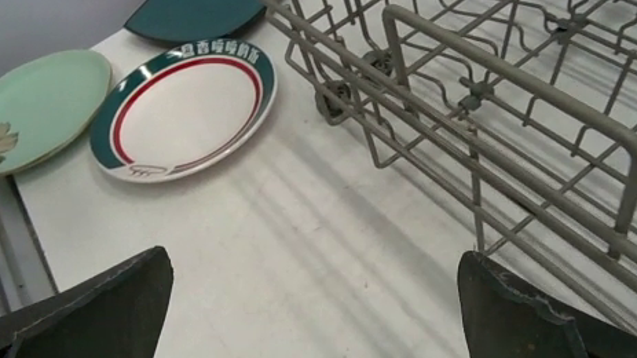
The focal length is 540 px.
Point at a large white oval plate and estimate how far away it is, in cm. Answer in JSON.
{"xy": [190, 105], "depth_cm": 56.3}
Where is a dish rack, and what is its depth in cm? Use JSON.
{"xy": [548, 50], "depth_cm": 47.4}
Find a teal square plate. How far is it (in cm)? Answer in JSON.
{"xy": [205, 2], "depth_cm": 65.5}
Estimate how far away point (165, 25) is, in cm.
64.6
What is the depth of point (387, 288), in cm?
39.1
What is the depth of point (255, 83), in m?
0.549
